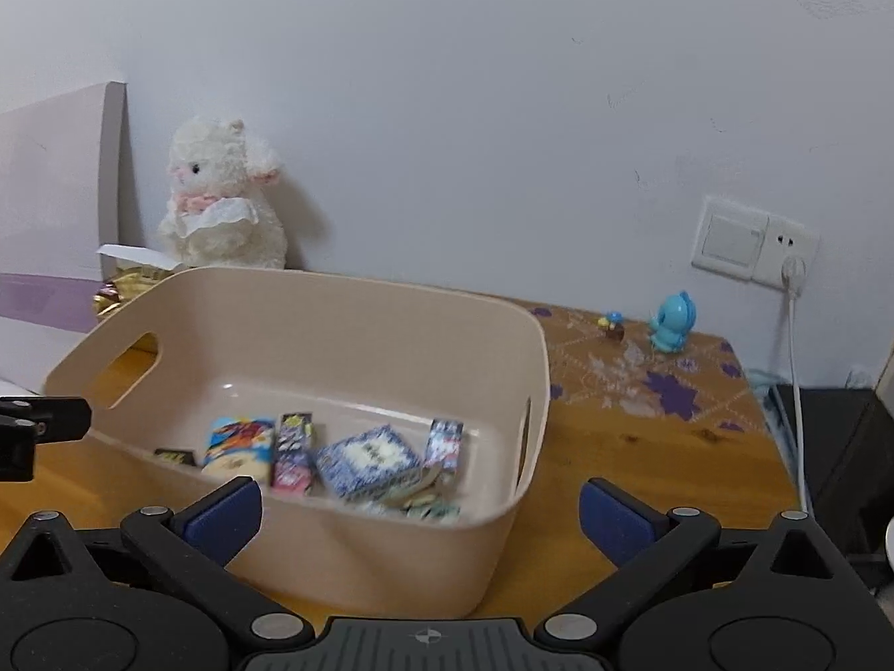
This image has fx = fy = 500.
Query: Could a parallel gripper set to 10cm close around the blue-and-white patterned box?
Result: Yep
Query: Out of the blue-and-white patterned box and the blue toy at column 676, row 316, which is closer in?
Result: The blue-and-white patterned box
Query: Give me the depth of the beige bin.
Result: Approx. 39.2cm
